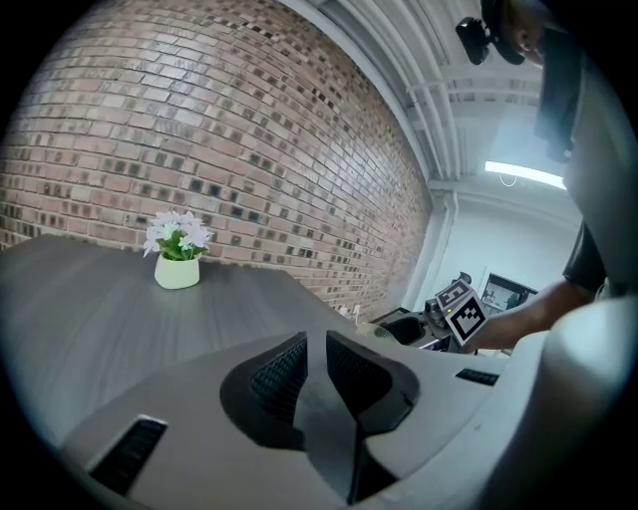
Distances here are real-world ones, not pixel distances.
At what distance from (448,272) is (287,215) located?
2902 mm

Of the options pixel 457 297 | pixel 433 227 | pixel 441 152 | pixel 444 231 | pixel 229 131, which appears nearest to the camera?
pixel 457 297

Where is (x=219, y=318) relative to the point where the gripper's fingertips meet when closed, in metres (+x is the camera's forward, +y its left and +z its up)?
(0.179, 0.231, -0.090)

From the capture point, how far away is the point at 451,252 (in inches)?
86.11

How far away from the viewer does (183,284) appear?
1.067 ft

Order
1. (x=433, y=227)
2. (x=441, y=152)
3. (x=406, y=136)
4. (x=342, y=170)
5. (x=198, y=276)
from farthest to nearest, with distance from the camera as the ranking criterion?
(x=433, y=227)
(x=441, y=152)
(x=406, y=136)
(x=342, y=170)
(x=198, y=276)

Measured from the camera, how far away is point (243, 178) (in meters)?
0.558

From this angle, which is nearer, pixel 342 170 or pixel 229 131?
pixel 229 131

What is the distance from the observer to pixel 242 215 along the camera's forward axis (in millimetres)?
606

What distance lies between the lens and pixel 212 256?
1.869 feet

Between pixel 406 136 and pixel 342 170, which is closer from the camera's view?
pixel 342 170

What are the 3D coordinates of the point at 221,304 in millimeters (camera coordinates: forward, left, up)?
(340, 251, -129)

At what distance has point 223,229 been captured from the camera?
1.872 feet

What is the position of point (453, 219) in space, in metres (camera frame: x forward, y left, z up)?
(2.136, -2.406, 0.630)

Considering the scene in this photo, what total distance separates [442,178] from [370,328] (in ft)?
9.347

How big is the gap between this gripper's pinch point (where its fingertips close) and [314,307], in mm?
417

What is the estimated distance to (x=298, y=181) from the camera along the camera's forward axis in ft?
2.372

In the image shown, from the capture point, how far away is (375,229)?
52.18 inches

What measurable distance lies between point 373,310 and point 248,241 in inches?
71.88

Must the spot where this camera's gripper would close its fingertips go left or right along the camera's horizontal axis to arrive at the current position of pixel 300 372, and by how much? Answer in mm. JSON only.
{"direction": "left", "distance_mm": 21}

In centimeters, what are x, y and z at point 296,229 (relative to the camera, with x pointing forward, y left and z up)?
(80.2, 12.0, 13.6)

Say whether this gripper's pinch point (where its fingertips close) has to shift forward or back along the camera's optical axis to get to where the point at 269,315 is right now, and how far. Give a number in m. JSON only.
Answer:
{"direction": "forward", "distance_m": 0.266}

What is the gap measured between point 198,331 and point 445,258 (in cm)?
322.8

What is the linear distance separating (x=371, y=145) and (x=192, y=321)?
1398mm

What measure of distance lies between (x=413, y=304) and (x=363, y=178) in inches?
109.35

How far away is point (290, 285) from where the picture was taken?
2.086 feet

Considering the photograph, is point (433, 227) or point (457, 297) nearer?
point (457, 297)
